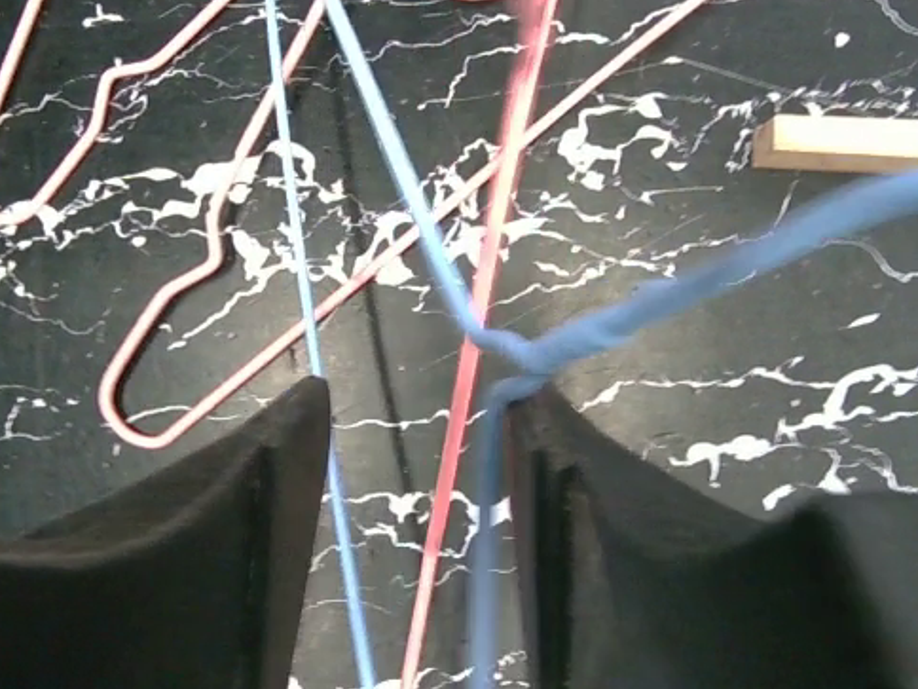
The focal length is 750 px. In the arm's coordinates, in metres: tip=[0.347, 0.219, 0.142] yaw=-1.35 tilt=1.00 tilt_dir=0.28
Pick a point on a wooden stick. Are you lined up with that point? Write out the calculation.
Wooden stick: at (791, 141)
Going straight down, the gripper lands at: (458, 389)
Error right in the picture ~ 0.114 m
Error up in the picture ~ 0.081 m
Picture right, in the arm's axes = (cos(yaw), sin(yaw)) = (cos(-1.35), sin(-1.35)) = (0.219, -0.976)
Picture up, in the arm's axes = (-sin(yaw), cos(yaw)) = (0.976, 0.219)
Move = error right * picture right + error up * picture up = 0.114 * (0.219, -0.976) + 0.081 * (0.976, 0.219) = (0.104, -0.094) m
Target = tip + move = (0.347, 0.219) + (0.104, -0.094) = (0.451, 0.125) m
Length of the move = sqrt(0.104**2 + (-0.094)**2) = 0.140 m
Lined up (within 0.02 m)? 0.140 >= 0.02, so no
